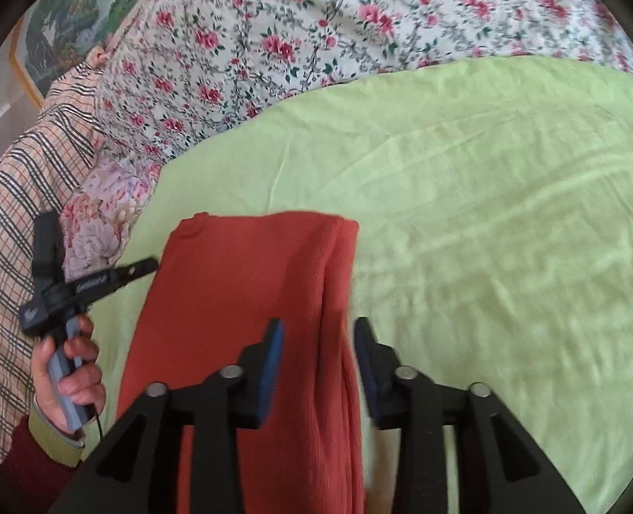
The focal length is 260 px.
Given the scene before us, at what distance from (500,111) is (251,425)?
0.310 meters

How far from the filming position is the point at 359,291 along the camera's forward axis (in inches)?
7.54

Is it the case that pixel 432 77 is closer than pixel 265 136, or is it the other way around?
pixel 432 77

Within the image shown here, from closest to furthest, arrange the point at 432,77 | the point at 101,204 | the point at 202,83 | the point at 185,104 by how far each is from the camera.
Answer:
the point at 432,77 < the point at 202,83 < the point at 185,104 < the point at 101,204

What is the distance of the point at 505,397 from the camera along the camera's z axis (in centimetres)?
9.2

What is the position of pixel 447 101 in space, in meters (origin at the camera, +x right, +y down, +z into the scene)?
(0.144, -0.173, 0.219)

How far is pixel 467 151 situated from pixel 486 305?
14.2 cm

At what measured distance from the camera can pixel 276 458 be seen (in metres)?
0.097

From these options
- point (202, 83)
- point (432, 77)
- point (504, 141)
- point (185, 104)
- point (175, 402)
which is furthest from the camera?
point (185, 104)

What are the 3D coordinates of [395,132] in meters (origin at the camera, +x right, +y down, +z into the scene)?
(0.082, -0.130, 0.236)

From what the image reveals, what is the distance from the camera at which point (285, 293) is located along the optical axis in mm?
156

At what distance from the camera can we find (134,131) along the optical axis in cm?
44.1

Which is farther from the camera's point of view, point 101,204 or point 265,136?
point 101,204

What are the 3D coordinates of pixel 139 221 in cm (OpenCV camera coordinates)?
(-40.1, -8.1, 47.9)

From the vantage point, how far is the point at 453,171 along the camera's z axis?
19.2 centimetres

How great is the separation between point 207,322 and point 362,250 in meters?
0.133

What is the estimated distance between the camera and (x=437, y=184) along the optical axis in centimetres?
19.6

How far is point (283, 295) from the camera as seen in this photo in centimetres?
15.7

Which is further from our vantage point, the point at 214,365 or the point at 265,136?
the point at 265,136

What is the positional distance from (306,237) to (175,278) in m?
0.141

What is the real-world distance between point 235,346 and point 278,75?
36.9cm

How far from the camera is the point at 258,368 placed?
8.1 centimetres

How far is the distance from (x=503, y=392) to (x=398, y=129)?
25.0cm
